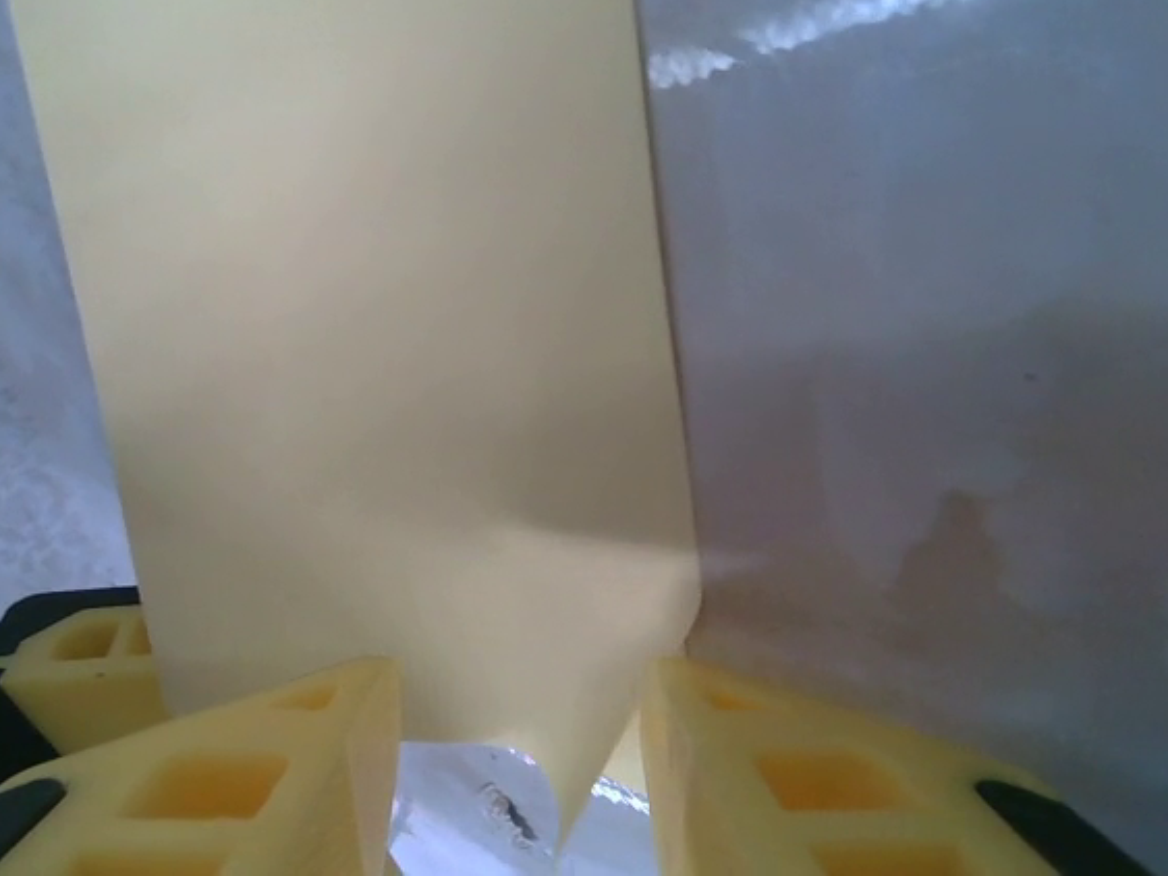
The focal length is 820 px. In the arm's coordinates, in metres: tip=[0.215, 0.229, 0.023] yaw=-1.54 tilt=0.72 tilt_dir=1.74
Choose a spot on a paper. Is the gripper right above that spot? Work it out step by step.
Paper: at (343, 123)
Where the gripper would land: (599, 620)
Offset right in the picture ≈ -0.037 m
Offset up in the picture ≈ 0.056 m
Picture right, in the arm's axes = (cos(yaw), sin(yaw)) = (cos(-1.54), sin(-1.54)) = (0.031, -1.000)
Picture up, in the arm's axes = (-sin(yaw), cos(yaw)) = (1.000, 0.031)
Move = offset right * picture right + offset up * picture up = -0.037 * (0.031, -1.000) + 0.056 * (1.000, 0.031) = (0.055, 0.039) m
Goal = tip + move = (0.215, 0.229) + (0.055, 0.039) = (0.270, 0.268) m
Distance to move = sqrt(0.055^2 + 0.039^2) = 0.067 m
Lined up (within 0.02 m)? 0.067 >= 0.02, so no
